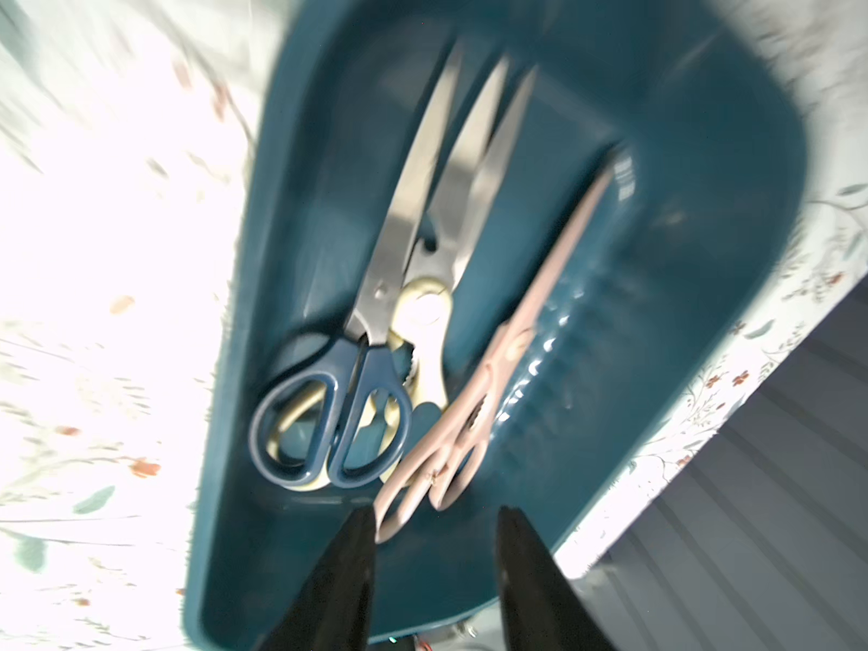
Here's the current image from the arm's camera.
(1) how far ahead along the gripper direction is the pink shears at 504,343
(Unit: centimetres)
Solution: about 8.8 cm
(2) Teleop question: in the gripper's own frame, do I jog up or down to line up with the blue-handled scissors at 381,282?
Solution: up
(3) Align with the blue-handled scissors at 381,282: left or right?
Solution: left
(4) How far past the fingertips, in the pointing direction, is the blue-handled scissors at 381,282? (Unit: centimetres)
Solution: about 6.9 cm
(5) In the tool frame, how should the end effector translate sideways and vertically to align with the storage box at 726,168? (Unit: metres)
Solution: right by 0.097 m, up by 0.075 m
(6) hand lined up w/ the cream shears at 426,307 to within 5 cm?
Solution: yep
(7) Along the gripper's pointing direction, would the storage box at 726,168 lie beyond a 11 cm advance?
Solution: nope
